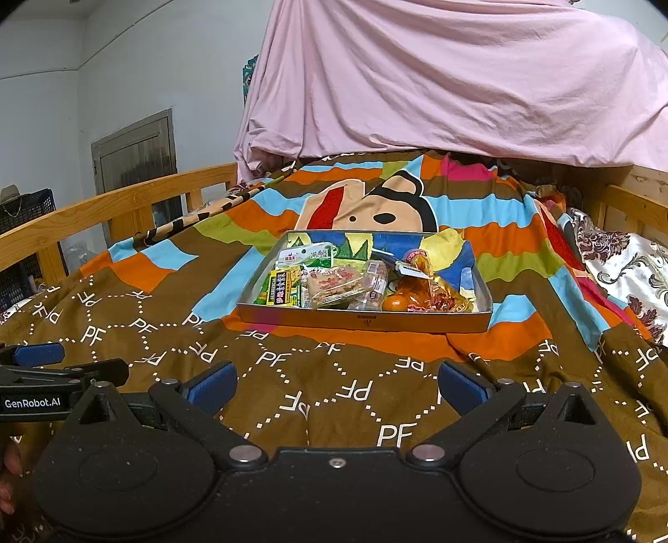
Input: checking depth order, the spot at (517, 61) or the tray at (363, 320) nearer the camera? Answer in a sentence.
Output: Looking at the spot at (517, 61) and the tray at (363, 320), what sits nearer the lens is the tray at (363, 320).
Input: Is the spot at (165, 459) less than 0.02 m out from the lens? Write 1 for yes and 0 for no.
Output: 0
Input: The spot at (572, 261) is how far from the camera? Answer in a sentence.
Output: The spot at (572, 261) is at a depth of 0.440 m.
